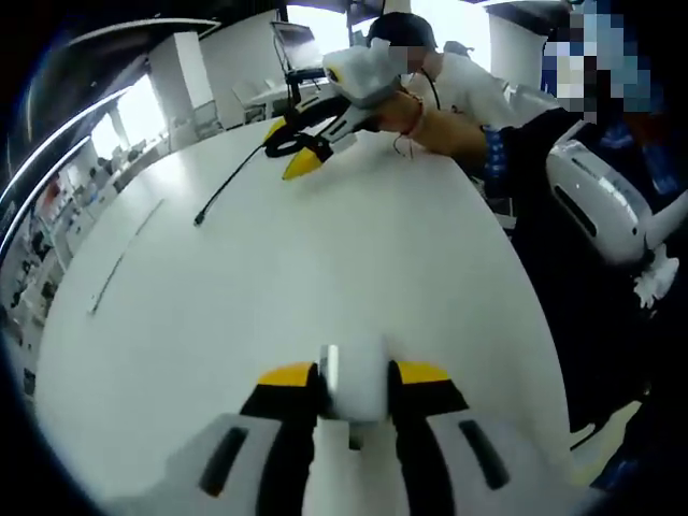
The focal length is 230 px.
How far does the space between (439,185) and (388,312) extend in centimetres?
15.0

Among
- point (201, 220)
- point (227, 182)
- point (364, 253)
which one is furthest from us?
point (227, 182)

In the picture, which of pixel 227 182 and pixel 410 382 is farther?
pixel 227 182

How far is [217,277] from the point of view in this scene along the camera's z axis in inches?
7.17

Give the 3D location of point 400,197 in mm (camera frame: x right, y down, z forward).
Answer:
(50, -59, 213)

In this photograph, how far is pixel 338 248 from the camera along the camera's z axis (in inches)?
7.30

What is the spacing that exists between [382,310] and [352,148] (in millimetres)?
221

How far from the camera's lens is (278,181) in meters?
0.254

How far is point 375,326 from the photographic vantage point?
146mm

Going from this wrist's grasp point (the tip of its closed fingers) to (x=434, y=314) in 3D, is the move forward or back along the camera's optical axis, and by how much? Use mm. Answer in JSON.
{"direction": "forward", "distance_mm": 21}

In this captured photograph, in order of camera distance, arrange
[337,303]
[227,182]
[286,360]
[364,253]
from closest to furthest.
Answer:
[286,360], [337,303], [364,253], [227,182]

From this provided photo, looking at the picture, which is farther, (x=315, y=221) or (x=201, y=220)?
(x=201, y=220)

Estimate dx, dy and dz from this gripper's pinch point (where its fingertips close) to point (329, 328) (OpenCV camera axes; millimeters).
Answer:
(-11, -2, 24)

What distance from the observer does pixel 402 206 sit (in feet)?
0.676

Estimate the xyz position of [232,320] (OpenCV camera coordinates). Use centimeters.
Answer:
(-9.2, 5.0, 15.7)

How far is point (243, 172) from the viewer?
0.282 m

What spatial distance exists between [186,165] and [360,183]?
391 millimetres

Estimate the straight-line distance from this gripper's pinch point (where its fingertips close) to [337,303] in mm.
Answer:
39

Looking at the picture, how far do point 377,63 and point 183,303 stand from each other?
0.997ft

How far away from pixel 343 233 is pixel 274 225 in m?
0.070

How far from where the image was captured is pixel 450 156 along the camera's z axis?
0.261 m

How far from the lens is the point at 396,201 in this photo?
0.690 feet

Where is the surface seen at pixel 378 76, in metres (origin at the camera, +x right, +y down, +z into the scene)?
(0.030, -0.185, 0.177)

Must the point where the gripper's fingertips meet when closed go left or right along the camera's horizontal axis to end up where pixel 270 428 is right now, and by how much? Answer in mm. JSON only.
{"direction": "left", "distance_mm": 22}

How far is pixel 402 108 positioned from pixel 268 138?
16.5cm

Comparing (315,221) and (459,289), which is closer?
(459,289)

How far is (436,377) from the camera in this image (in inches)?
3.24
